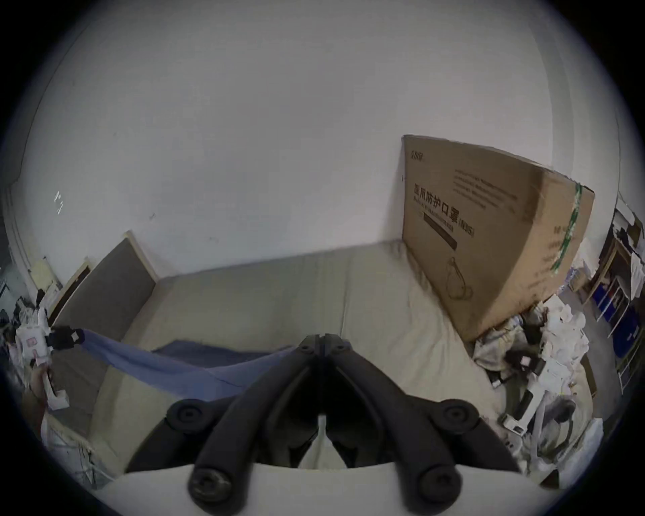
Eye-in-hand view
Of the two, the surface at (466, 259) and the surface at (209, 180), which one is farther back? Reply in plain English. The surface at (209, 180), it's more distant.
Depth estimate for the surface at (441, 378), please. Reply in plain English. About 35.9 cm from the camera.
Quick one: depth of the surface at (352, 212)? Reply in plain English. About 80.9 cm.
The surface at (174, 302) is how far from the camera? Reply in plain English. 74.2 cm, roughly.
